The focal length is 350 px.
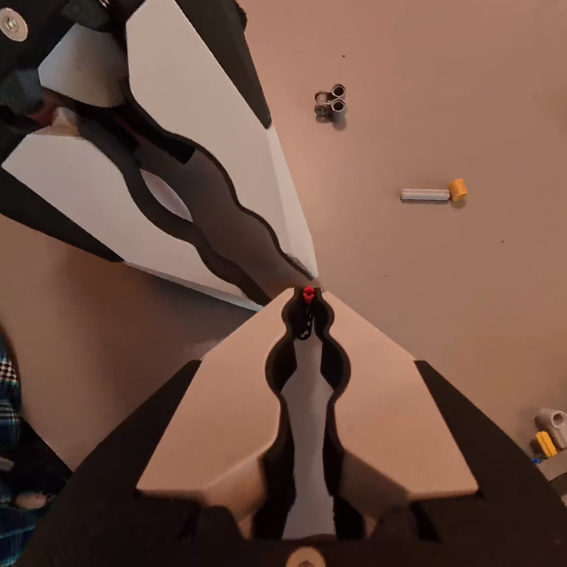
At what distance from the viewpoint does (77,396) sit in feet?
0.541

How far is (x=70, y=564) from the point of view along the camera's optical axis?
0.050 m

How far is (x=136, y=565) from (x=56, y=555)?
15 millimetres

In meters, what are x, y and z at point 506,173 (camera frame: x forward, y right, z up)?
(0.175, 0.113, 0.052)

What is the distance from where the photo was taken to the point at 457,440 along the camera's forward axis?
67mm

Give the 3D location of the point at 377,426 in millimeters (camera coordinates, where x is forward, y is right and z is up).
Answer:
(71, 21, -32)

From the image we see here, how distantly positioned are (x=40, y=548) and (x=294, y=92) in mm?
204

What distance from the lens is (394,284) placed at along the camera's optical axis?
0.546 feet

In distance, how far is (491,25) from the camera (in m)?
0.197

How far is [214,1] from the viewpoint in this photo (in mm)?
103

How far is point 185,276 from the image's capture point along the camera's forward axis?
0.139 m

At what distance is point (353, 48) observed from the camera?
0.656 ft

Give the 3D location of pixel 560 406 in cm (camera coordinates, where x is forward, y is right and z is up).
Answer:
(14.4, 12.8, -5.8)

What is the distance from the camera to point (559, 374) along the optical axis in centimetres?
14.8
